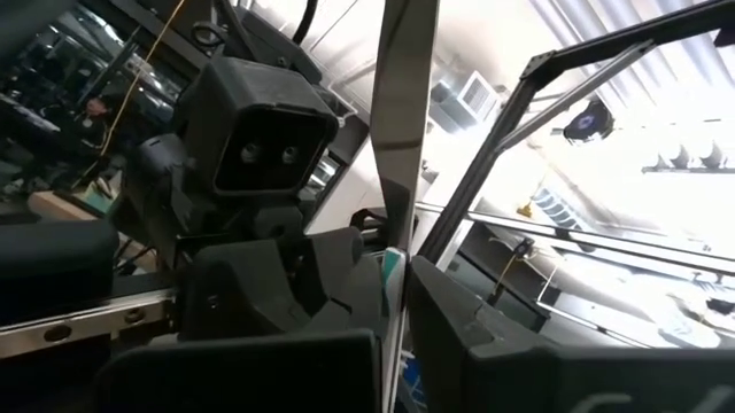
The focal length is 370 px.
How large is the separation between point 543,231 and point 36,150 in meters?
4.747

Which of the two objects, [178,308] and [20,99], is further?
[20,99]

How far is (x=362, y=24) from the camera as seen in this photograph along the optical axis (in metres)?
3.468

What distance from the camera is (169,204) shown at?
180 millimetres

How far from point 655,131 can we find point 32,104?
4982mm

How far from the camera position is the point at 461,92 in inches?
120.63

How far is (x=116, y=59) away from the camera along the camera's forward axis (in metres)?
3.924

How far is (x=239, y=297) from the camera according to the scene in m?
0.129

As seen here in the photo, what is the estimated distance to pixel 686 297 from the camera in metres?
3.716

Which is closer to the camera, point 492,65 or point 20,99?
point 492,65

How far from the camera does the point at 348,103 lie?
17.187ft

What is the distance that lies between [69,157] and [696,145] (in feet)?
16.258

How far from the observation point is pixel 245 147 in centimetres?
14.9

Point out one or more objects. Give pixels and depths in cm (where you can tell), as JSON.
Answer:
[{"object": "teal handle", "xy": [391, 270], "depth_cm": 9.4}, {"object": "blade", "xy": [402, 138]}]

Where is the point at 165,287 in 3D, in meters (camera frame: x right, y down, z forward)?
(-0.077, 0.029, 0.139)

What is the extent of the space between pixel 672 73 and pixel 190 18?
471.7 centimetres

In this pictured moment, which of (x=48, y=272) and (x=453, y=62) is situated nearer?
(x=48, y=272)

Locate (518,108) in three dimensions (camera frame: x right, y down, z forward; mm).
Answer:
(317, -218, 791)
